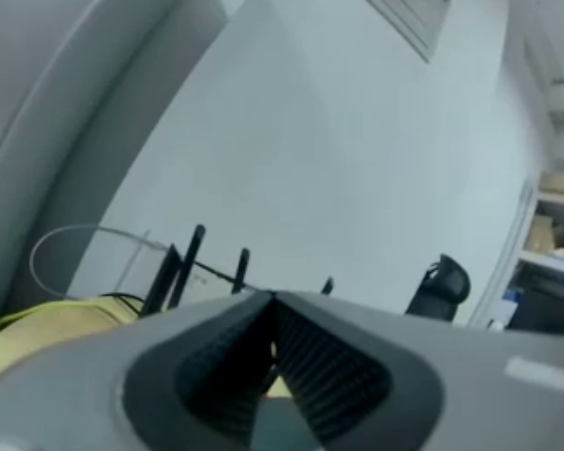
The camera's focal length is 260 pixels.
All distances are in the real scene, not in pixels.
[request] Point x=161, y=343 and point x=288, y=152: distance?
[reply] I get 47.4 centimetres.
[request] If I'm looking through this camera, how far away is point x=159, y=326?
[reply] Close to 8.0 centimetres.
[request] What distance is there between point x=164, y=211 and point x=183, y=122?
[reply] Estimated: 16.8 centimetres.
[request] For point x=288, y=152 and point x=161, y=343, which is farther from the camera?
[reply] Point x=288, y=152 is the more distant one.
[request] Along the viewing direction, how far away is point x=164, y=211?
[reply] Around 45.6 centimetres.
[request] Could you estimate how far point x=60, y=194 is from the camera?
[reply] The camera is 49.9 centimetres from point x=60, y=194.
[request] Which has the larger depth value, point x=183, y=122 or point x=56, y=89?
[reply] Point x=183, y=122 is the farther one.
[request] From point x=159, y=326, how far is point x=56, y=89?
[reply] approx 24.0 centimetres
